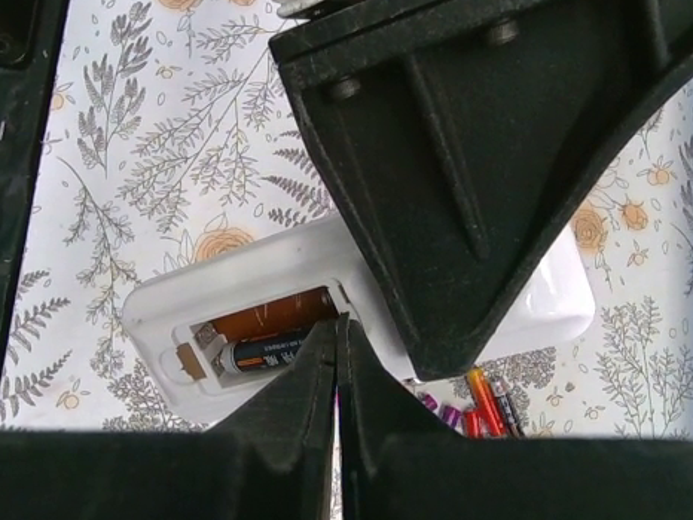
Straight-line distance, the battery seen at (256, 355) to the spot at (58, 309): 8.4 in.
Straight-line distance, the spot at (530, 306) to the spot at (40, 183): 11.8 in.
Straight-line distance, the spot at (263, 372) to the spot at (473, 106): 3.8 in.
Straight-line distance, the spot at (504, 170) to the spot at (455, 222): 0.6 in.
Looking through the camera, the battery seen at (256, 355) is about 6.4 in away.
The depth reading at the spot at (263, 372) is 6.6 in.
